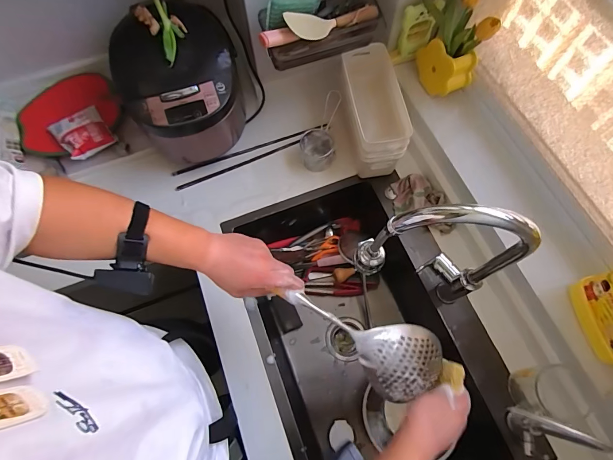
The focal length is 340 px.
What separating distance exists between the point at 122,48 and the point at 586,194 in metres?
1.061

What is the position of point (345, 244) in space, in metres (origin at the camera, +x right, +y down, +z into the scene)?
(0.107, 0.041, 0.954)

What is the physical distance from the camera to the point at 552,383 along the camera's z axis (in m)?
0.595

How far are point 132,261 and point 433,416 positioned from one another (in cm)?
46.4

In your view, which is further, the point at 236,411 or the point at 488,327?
the point at 488,327

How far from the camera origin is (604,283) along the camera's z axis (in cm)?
56.6

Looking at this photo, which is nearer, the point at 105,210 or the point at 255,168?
the point at 105,210

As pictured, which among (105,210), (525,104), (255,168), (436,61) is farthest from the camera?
(255,168)

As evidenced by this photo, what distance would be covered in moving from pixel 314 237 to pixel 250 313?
0.320m

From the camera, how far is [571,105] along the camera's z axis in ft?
2.024

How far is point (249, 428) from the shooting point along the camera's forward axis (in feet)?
2.013

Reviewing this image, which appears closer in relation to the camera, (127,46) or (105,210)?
(105,210)

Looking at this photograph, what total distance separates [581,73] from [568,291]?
394 mm

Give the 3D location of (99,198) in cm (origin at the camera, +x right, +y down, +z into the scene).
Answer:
(-27.1, -4.2, 45.2)

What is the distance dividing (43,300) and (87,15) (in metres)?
0.894

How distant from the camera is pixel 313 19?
0.722m

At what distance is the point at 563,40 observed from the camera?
1.932 ft

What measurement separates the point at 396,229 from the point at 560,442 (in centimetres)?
56.0

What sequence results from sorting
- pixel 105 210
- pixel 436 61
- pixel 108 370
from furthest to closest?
pixel 436 61, pixel 105 210, pixel 108 370

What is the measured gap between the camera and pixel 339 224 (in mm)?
992

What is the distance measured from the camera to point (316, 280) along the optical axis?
3.213 ft

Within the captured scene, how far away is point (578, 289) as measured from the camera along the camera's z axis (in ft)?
2.147

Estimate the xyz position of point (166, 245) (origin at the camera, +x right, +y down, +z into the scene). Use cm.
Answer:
(-19.2, 2.1, 47.5)
